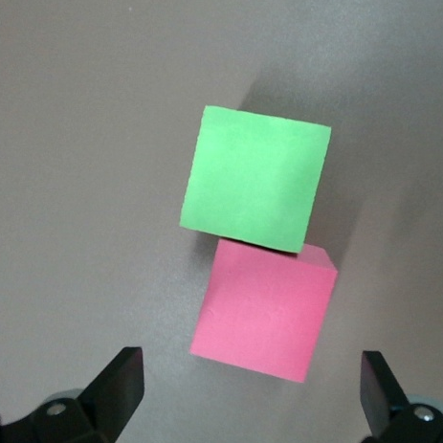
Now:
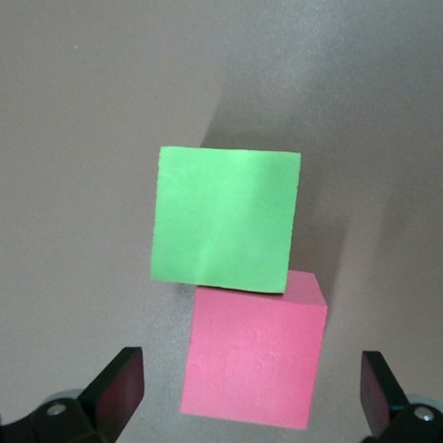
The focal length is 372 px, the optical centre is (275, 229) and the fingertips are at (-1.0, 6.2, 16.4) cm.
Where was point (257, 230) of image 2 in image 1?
[283, 192]
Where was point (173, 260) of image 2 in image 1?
[202, 211]
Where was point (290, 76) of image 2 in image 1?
[325, 61]
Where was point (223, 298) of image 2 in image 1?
[243, 251]
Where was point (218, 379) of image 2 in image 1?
[228, 326]
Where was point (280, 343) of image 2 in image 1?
[289, 300]
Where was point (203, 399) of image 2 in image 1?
[212, 343]
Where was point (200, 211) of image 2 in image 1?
[233, 169]
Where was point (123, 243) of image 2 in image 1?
[150, 197]
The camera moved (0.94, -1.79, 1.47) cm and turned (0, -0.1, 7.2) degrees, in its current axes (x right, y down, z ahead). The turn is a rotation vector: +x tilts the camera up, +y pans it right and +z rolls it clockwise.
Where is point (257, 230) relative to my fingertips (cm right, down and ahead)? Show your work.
Match in image 1: (283, 192)
Lens distortion: small
Without the rotation = (283, 192) rotated by (0, 0.1, -7.2) degrees = (279, 191)
Parallax in y = 191 - 230 = -39 px
Pixels from centre = 191 - 229 = -38 px
Depth = (focal length × move down - pixels from centre × move ahead) / parallax = (372 × (-1.79) - (-38) × 1.47) / (-39) = (-665.88 - (-55.86)) / (-39) = -610.02 / (-39) = 15.6 cm
Right of the camera = (x - centre x) × depth / focal length = (257 - 275) × 15.6 / 372 = -0.8 cm
Down from the camera = (y - centre y) × depth / focal length = (230 - 229) × 15.6 / 372 = 0.0 cm
Offset = (right, down, depth) - fingertips = (-0.8, 0.0, 15.6) - (-1.0, 6.2, 16.4) = (0.2, -6.2, -0.8) cm
Between the fingers? no
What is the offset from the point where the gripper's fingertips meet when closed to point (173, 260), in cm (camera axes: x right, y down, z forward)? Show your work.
Match in image 1: (202, 211)
Lens distortion: small
Without the rotation = (202, 211) rotated by (0, 0.1, -7.2) degrees = (201, 220)
Parallax in y = 220 - 260 = -40 px
Pixels from centre = 220 - 229 = -9 px
Depth = (focal length × move down - pixels from centre × move ahead) / parallax = (372 × (-1.79) - (-9) × 1.47) / (-40) = (-665.88 - (-13.23)) / (-40) = -652.65 / (-40) = 16.3 cm
Right of the camera = (x - centre x) × depth / focal length = (173 - 275) × 16.3 / 372 = -4.5 cm
Down from the camera = (y - centre y) × depth / focal length = (260 - 229) × 16.3 / 372 = 1.4 cm
Offset = (right, down, depth) - fingertips = (-4.5, 1.4, 16.3) - (-1.0, 6.2, 16.4) = (-3.5, -4.8, -0.1) cm
Between the fingers? no
